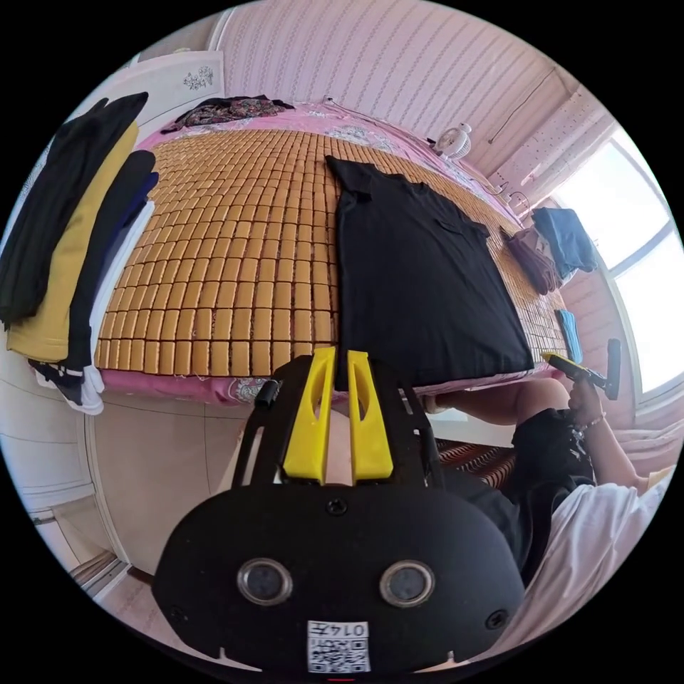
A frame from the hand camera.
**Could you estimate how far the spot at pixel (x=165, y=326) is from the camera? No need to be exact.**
18 cm from the camera.

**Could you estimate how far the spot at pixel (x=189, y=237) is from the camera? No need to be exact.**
22 cm from the camera.

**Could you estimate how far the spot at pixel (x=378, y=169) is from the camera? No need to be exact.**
45 cm from the camera.

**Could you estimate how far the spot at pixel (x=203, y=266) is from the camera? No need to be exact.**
21 cm from the camera.

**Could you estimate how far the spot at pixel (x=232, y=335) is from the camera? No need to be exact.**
20 cm from the camera.

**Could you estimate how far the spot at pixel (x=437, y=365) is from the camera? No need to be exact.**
27 cm from the camera.

